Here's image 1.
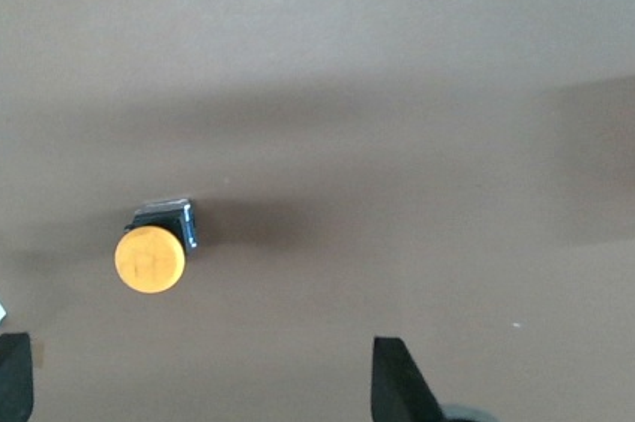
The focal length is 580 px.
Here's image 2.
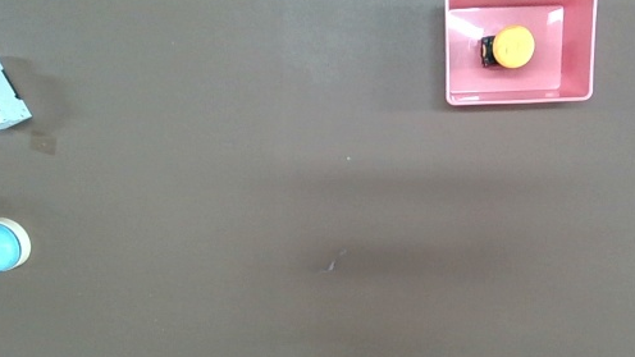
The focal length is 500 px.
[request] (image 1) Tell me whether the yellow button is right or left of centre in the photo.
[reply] left
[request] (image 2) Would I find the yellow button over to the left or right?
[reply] right
